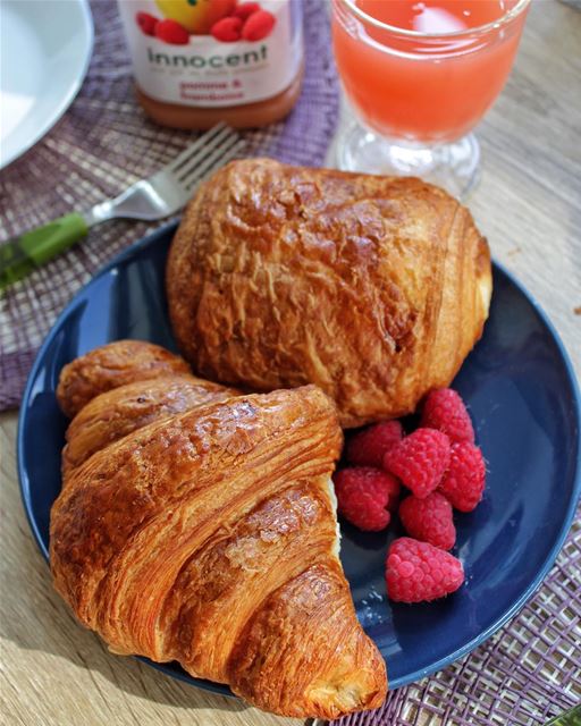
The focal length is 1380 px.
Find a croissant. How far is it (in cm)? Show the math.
Position in the image: (213, 535)
Endpoints: (77, 362), (346, 712)
Span in pixels = sqrt((346 - 77)^2 + (712 - 362)^2) = 441 px
Actual span: about 13.6 cm
Distance from the camera = focal length * actual span / span in pixels = 1380 * 13.6 / 441 = 42.6 cm
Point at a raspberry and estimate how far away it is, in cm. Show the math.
Position in the image: (420, 572)
Endpoints: (386, 566), (463, 577)
Span in pixels = sqrt((463 - 386)^2 + (577 - 566)^2) = 78 px
Actual span: about 2.5 cm
Distance from the camera = focal length * actual span / span in pixels = 1380 * 2.5 / 78 = 44.2 cm
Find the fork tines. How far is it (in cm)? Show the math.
Position in the image: (204, 154)
Endpoints: (173, 176), (236, 132)
Span in pixels = sqrt((236 - 173)^2 + (176 - 132)^2) = 77 px
Actual span: about 3.4 cm
Distance from the camera = focal length * actual span / span in pixels = 1380 * 3.4 / 77 = 60.9 cm
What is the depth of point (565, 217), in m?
0.579
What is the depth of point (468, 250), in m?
0.498
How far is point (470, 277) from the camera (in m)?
0.493
